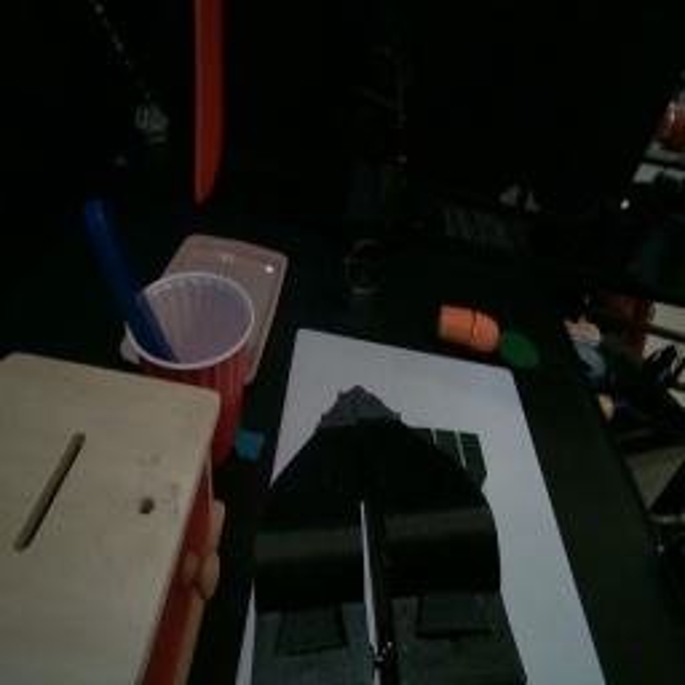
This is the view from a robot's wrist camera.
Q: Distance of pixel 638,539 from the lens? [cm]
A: 39.7cm, roughly.
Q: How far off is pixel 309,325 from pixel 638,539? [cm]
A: Roughly 38.9cm in a straight line.
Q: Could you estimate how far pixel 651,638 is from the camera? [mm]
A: Around 338mm.
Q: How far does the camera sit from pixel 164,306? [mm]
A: About 360mm from the camera.
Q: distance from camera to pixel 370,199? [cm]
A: It's roughly 64.4cm from the lens.
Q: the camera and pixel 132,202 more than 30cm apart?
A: Yep
